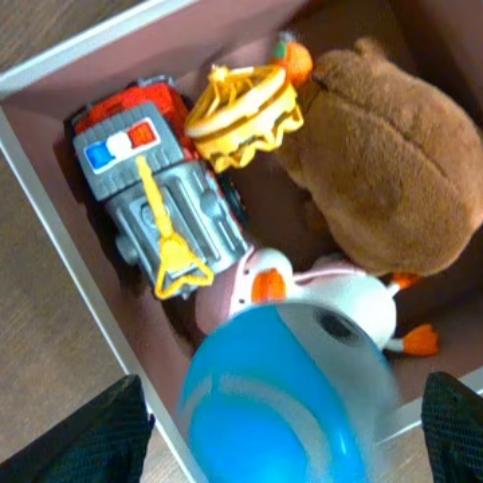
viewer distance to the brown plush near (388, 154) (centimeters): 16.7
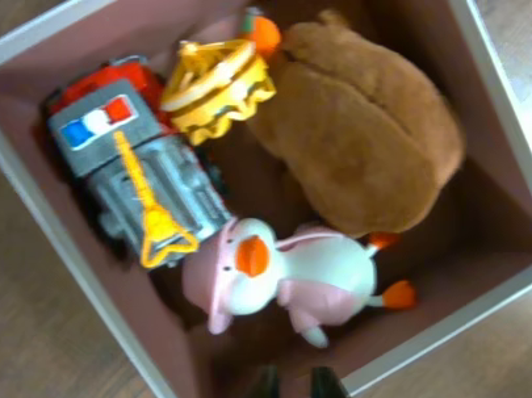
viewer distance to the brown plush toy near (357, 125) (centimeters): 17.5
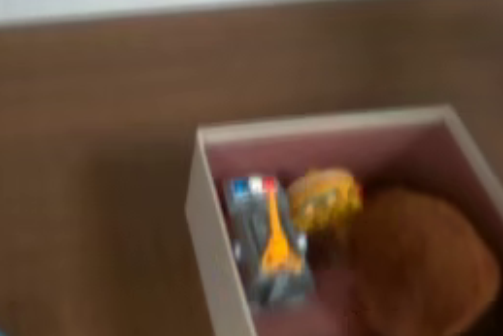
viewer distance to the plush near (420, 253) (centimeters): 39.4
